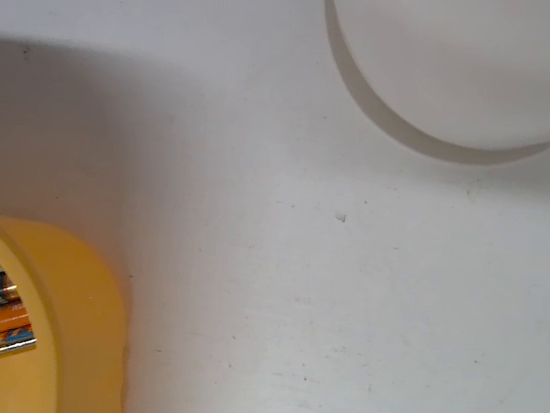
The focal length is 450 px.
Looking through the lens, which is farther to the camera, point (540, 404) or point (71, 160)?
point (71, 160)

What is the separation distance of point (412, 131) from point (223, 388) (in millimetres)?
130

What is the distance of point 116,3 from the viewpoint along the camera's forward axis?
208 mm

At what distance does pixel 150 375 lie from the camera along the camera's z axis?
0.649 feet

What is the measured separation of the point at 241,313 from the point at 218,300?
0.037 feet

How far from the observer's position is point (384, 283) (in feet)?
0.60

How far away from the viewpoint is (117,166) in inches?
8.05

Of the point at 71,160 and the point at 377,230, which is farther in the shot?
the point at 71,160

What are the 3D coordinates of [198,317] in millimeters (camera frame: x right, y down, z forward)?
(-32, 46, 195)

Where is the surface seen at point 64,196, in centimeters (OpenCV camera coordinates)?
(-8.9, -0.2, 20.8)

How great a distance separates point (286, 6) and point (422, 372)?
0.502 feet

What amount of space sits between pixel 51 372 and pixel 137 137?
0.10 meters

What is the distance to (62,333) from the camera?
0.449ft

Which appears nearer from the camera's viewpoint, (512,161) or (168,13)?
(512,161)

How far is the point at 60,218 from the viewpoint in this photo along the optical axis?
0.21m

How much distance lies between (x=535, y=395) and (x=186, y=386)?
151 mm

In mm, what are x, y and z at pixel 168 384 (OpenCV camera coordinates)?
(-46, 74, 196)

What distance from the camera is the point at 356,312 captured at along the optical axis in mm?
184

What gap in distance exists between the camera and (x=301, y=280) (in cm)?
18.9

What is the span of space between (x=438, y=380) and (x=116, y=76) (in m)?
0.18

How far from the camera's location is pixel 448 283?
0.583ft
